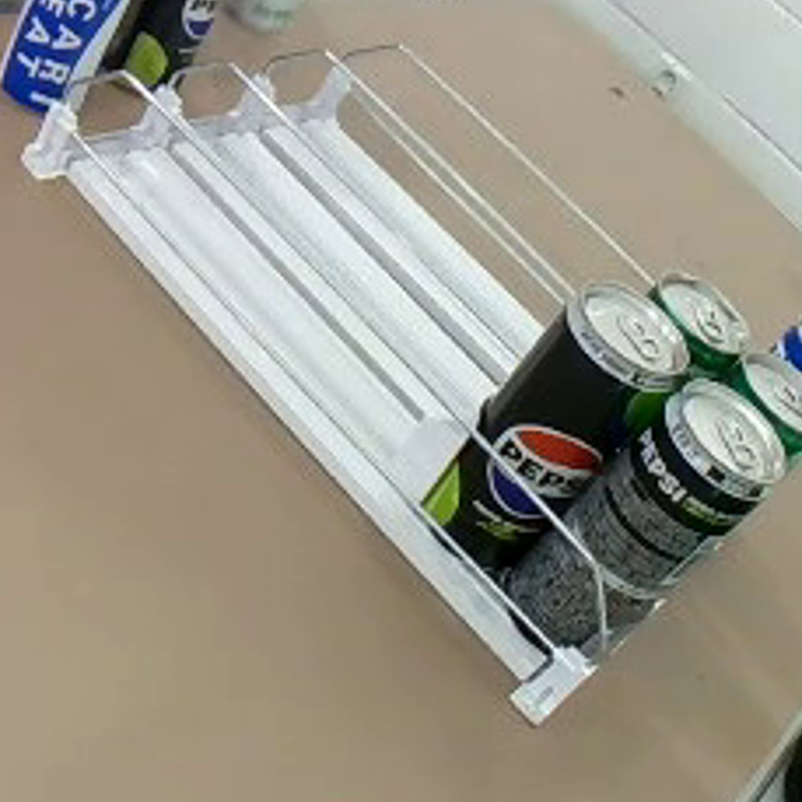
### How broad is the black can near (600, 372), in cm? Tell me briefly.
The black can near (600, 372) is approximately 5.2 cm in width.

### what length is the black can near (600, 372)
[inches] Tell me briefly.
Judging from the image, the black can near (600, 372) is about 5.3 in long.

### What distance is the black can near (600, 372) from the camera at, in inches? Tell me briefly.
Along the camera's viewing axis, the black can near (600, 372) is 19.6 in out.

